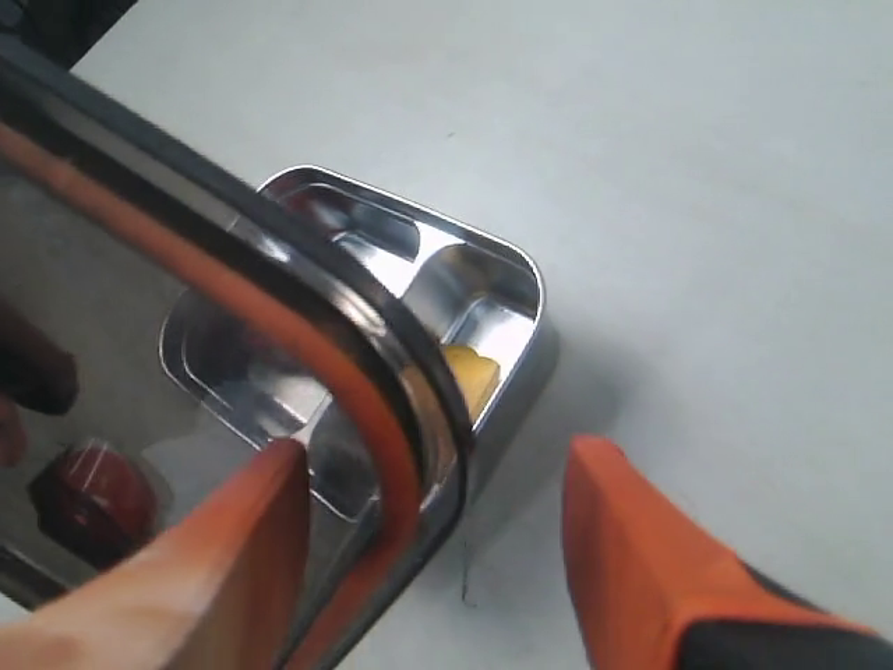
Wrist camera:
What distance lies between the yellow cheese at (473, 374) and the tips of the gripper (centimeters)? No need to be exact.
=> 23
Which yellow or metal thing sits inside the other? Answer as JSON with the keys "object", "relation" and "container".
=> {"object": "yellow block", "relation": "in", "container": "metal compartment container"}
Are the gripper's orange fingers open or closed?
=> The gripper is open.
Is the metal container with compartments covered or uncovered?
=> Uncovered, open at the top
